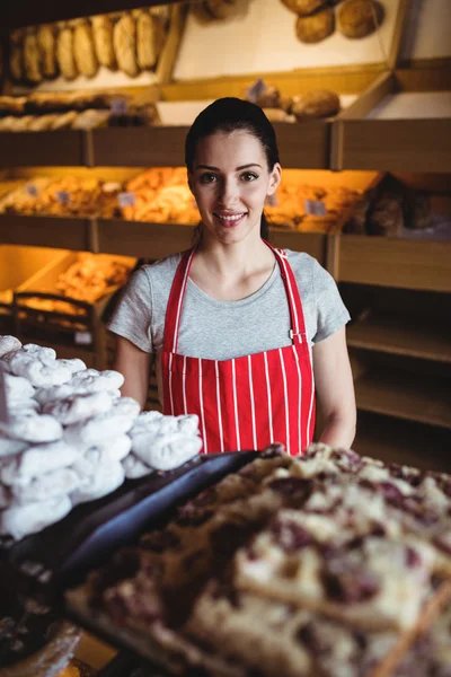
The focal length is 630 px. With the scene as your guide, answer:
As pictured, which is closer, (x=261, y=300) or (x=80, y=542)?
(x=80, y=542)

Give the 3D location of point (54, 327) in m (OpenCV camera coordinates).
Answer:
(-1.08, -0.07, 3.98)

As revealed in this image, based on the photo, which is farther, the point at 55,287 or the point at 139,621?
the point at 55,287

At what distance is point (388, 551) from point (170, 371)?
108 cm

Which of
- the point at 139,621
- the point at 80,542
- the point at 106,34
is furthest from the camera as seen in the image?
the point at 106,34

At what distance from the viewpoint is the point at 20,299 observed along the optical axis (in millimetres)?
4195

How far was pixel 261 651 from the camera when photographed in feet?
2.05

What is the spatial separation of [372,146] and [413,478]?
88.7 inches

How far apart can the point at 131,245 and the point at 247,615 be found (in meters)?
3.21

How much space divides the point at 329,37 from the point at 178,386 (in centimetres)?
281

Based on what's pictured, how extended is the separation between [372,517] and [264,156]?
1.12 metres

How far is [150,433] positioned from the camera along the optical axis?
3.45 ft

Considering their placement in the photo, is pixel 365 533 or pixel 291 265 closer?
pixel 365 533

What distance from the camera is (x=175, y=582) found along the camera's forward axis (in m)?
0.76

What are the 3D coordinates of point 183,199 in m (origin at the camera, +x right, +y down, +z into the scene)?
(-0.25, -0.81, 3.68)

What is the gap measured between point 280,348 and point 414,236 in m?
1.62

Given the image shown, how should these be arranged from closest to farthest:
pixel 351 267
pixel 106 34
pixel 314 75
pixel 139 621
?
pixel 139 621 → pixel 351 267 → pixel 314 75 → pixel 106 34

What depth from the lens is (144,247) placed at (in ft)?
12.0

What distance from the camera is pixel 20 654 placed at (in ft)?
3.47

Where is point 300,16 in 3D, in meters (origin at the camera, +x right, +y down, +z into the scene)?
(0.44, -1.89, 3.71)

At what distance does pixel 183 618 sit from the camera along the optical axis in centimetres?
71

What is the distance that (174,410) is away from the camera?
1.75 meters

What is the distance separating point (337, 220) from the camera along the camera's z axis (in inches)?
124
